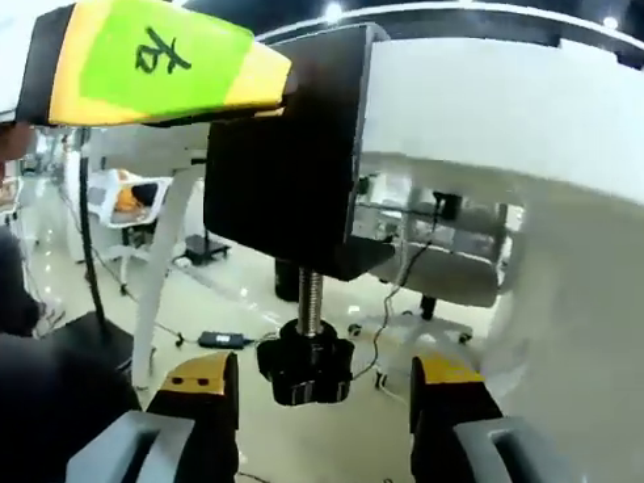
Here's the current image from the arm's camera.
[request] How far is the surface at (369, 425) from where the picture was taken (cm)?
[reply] 72.1 cm
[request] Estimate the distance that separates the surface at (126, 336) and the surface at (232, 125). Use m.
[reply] 1.109 m
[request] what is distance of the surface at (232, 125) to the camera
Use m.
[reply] 0.066 m
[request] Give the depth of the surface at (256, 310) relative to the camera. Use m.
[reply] 1.365 m
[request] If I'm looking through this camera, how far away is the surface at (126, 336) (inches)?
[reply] 32.0 in
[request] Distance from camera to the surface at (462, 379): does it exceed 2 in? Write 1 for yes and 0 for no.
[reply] 1
